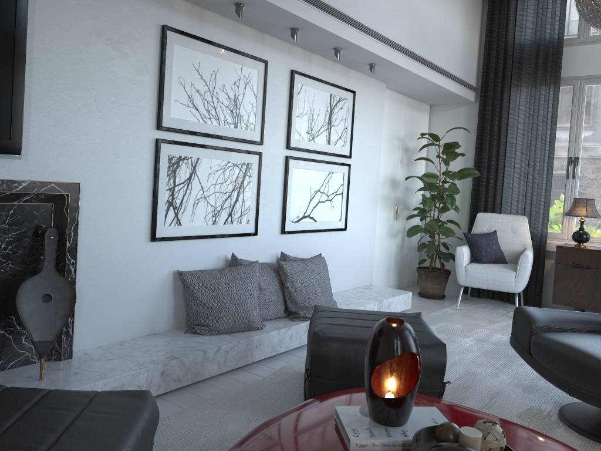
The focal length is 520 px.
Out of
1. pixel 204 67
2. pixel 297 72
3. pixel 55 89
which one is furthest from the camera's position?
pixel 297 72

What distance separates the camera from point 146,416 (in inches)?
53.3

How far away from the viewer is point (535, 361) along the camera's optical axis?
7.77 ft

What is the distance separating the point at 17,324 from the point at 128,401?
1.01 metres

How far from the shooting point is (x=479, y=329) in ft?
12.5

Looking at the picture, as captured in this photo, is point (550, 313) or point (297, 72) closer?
point (550, 313)

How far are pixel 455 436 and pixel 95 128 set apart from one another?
6.36ft

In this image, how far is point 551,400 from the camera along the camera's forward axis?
252 cm

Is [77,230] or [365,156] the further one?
[365,156]

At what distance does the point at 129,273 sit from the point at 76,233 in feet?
1.32

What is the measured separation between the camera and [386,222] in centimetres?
487

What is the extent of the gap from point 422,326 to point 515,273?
2211mm

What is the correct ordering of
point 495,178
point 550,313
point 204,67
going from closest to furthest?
point 550,313
point 204,67
point 495,178

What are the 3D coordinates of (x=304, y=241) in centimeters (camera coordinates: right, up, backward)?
(3, -26, -369)

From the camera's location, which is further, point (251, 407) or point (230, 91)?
point (230, 91)

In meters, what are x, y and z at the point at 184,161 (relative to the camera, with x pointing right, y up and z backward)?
(-0.61, 0.23, -2.76)

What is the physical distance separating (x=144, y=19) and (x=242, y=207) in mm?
1176

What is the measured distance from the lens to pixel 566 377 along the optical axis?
218cm

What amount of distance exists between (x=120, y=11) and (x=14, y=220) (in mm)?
1062

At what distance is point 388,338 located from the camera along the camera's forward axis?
138 cm

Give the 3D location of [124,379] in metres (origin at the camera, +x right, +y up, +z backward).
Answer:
(-0.72, -0.71, -2.12)

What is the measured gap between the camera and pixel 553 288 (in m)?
4.26

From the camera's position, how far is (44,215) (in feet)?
7.11
